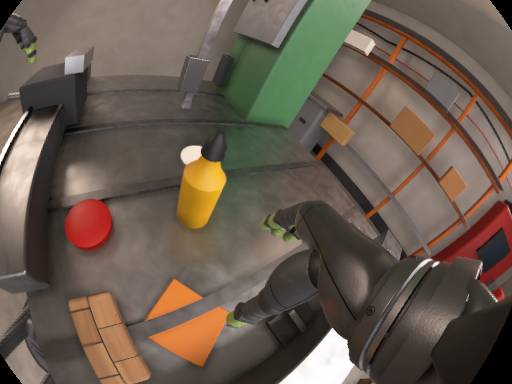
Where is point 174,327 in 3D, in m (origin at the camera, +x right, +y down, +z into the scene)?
(-0.122, 0.202, 0.200)

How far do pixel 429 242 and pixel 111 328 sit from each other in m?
3.198

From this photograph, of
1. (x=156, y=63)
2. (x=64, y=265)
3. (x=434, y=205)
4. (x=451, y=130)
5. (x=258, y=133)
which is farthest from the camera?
(x=156, y=63)

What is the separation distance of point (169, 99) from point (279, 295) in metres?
0.776

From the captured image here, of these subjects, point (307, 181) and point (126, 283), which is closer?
point (126, 283)

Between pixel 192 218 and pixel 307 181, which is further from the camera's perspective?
pixel 307 181

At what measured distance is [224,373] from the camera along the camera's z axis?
17.9cm

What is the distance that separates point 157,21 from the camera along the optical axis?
5.996 ft

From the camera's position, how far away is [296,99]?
808mm

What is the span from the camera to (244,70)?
2.316 feet

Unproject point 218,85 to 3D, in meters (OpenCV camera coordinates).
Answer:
(-0.194, -0.551, 0.820)

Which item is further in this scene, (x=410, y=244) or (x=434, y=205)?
(x=410, y=244)

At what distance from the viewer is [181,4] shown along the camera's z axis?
1765 mm

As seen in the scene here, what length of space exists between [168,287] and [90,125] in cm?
49.6

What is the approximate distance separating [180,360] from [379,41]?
12.813 feet

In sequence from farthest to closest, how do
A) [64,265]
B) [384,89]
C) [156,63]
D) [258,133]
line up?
[156,63] → [384,89] → [258,133] → [64,265]

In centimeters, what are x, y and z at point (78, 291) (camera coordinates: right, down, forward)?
(-27.6, 15.5, 15.5)

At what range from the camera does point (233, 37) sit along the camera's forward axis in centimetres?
286.3

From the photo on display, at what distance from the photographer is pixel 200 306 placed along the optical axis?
239mm

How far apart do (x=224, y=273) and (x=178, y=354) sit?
0.551ft

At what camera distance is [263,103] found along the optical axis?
72.8 cm

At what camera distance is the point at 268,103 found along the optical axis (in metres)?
0.743

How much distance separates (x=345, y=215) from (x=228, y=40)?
4088mm
